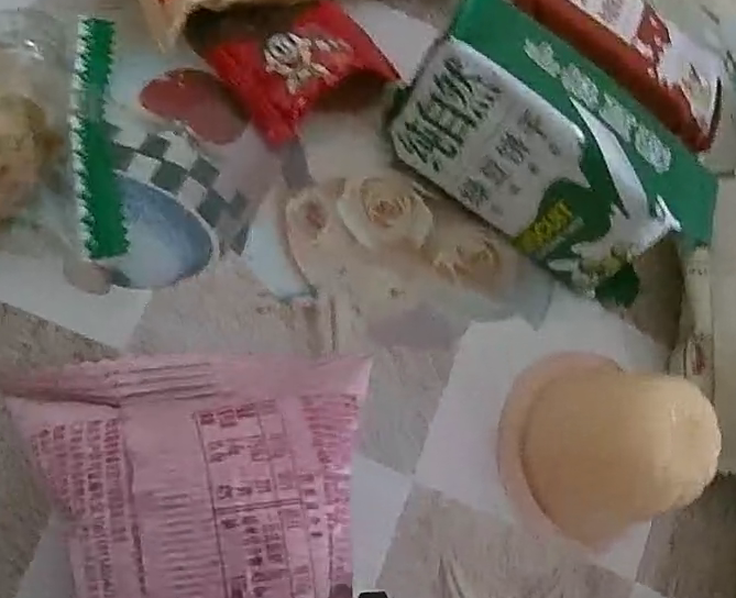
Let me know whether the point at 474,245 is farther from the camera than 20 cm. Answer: No.
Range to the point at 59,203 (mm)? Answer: About 137 mm.
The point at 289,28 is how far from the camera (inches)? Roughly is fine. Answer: About 6 in.
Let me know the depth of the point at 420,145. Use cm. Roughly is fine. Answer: About 16 cm.
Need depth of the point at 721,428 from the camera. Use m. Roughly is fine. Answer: About 0.15 m.
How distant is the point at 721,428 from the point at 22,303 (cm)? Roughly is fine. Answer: About 17 cm.
